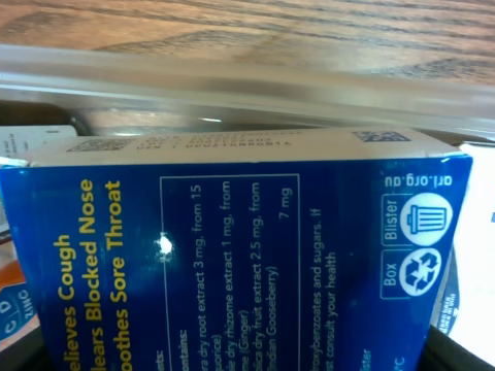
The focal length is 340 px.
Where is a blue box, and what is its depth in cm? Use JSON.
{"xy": [224, 250], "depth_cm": 5.6}
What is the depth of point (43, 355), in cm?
6.1
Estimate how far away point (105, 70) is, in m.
0.156
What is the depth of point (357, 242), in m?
0.055
